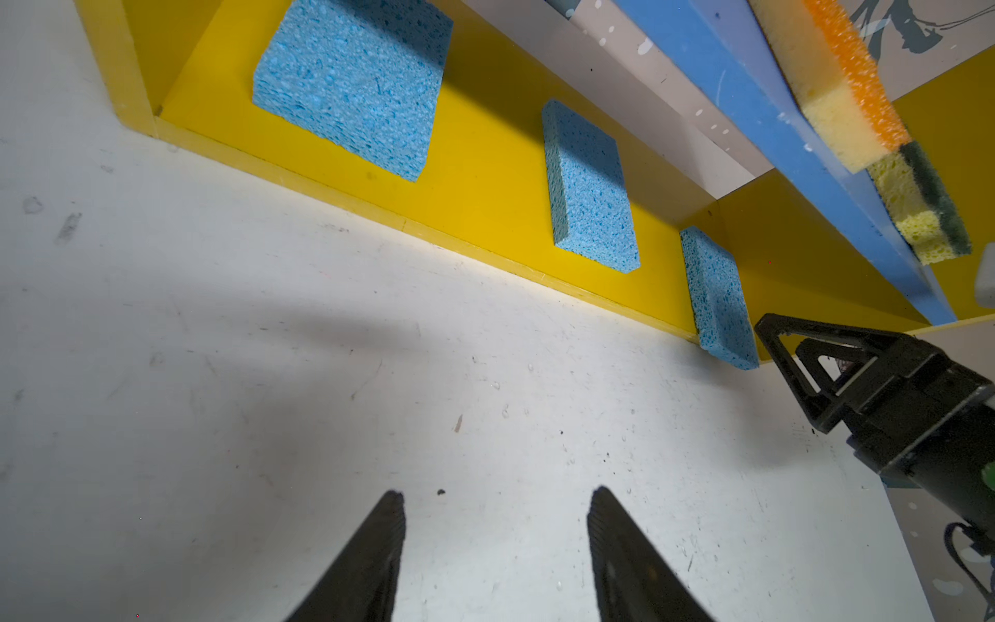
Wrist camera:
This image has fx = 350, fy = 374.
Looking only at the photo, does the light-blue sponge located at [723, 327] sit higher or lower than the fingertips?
In the photo, the light-blue sponge located at [723, 327] appears higher than the fingertips.
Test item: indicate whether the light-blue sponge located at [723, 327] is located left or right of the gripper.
My answer: right.
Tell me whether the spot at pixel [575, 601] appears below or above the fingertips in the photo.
In the photo, the spot at pixel [575, 601] is below the fingertips.
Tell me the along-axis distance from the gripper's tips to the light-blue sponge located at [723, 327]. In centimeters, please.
Roughly 20.5 cm.
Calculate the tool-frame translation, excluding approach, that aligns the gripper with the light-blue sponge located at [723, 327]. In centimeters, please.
It's 20.3 cm right and 6.9 cm down in the gripper's frame.
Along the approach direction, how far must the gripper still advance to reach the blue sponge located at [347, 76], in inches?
Around 5.2 in to go.
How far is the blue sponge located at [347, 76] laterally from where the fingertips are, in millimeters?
Roughly 70 mm left.
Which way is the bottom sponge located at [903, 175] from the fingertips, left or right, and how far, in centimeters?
Approximately 26.8 cm right.
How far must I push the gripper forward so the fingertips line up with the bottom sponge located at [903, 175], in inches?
6.9 in in the pointing direction.
